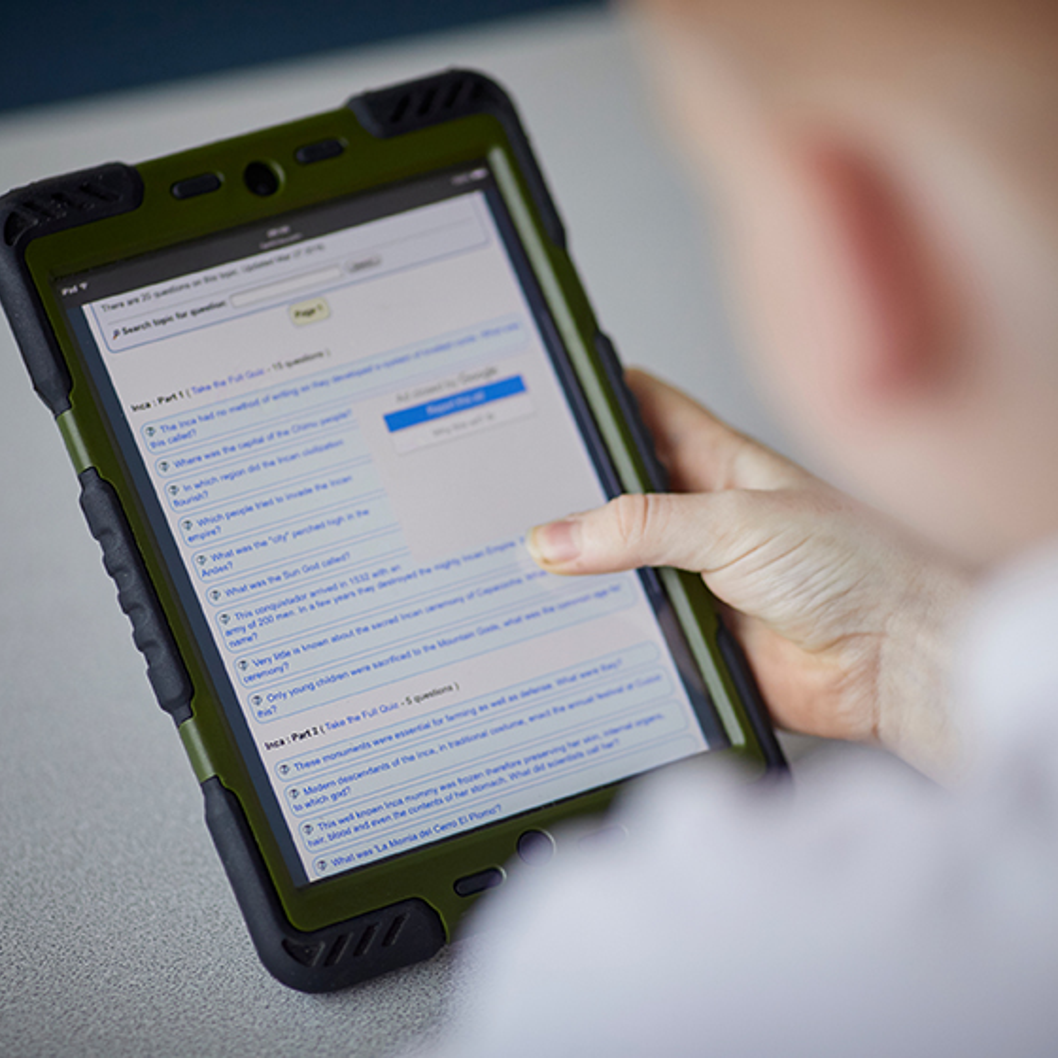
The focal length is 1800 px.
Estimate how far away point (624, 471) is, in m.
0.47
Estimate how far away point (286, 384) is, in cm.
45.4
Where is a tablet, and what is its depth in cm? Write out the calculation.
Pixel: (359, 509)
Endpoints: (238, 138), (488, 887)
Size in pixels = sqrt((488 - 238)**2 + (887 - 138)**2) = 790 px
Actual size ~ 19.8 cm
Distance = focal length * actual size / size in pixels = 1800 * 19.8 / 790 = 45.1 cm
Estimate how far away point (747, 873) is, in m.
0.32
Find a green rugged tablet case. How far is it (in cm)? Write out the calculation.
Pixel: (138, 569)
Endpoints: (252, 138), (410, 962)
Size in pixels = sqrt((410 - 252)**2 + (962 - 138)**2) = 839 px
Actual size ~ 20.7 cm
Distance = focal length * actual size / size in pixels = 1800 * 20.7 / 839 = 44.4 cm
